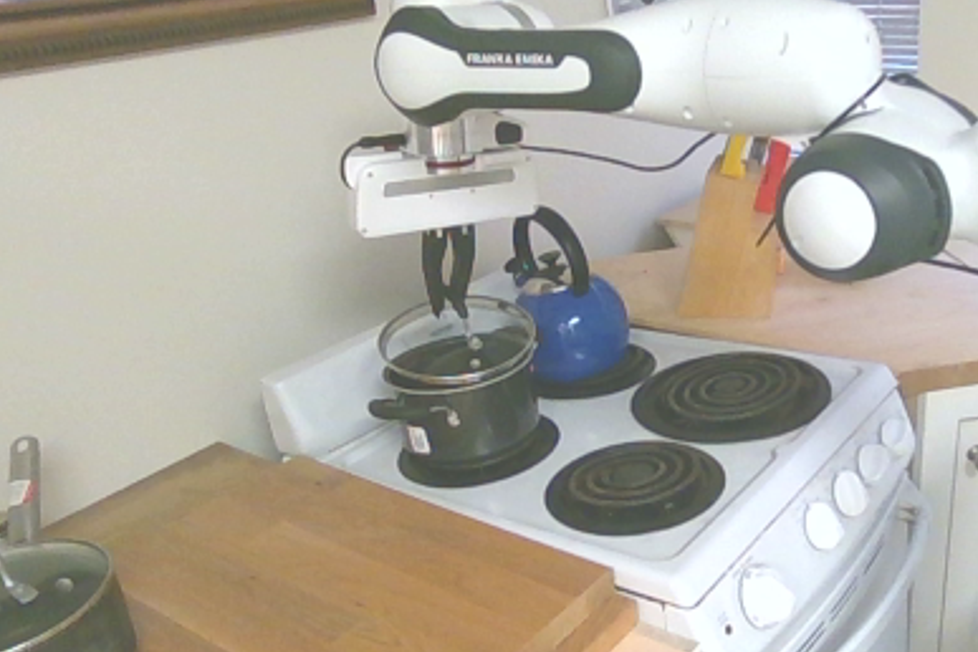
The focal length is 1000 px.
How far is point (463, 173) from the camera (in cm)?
102.3
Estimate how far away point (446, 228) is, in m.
1.04
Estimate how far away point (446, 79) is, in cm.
82.1
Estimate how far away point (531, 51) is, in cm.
77.7
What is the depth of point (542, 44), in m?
0.77
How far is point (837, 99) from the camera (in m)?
0.71
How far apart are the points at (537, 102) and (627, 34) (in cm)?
9.1
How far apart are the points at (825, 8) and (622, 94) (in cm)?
16.0
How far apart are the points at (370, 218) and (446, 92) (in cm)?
21.0
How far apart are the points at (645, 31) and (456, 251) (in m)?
0.38
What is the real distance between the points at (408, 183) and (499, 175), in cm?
9.7
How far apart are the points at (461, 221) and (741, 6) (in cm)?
41.4
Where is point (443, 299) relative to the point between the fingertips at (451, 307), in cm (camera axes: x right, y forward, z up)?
-0.4, -2.0, 0.7
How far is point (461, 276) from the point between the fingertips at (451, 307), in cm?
4.0
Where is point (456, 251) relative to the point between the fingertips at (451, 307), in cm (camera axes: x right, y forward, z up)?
1.1, -3.3, 5.7
